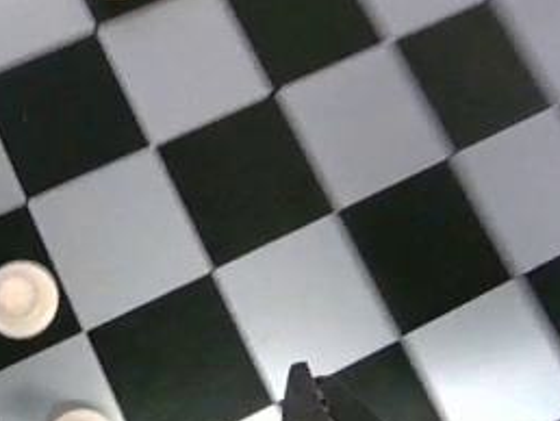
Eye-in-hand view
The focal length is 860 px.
**distance camera the spot at pixel (x=194, y=179)
[A] 34.3 cm
[B] 19.6 cm**
B

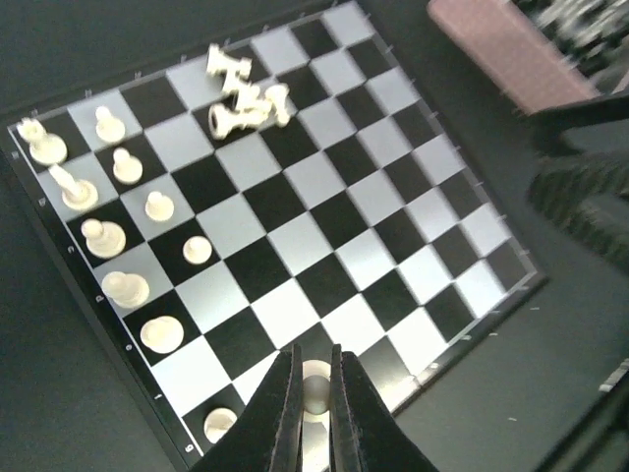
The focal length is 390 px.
**distance camera the spot at pixel (x=114, y=164)
[A] 14.5 cm
[B] 9.5 cm
[C] 33.9 cm
[D] 22.2 cm**
D

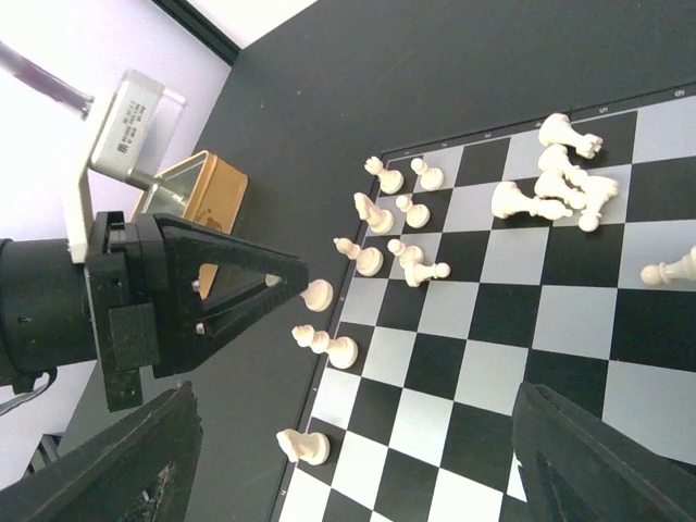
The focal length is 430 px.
**distance camera the spot at pixel (x=104, y=46)
[A] 99.1 cm
[B] 68.5 cm**
B

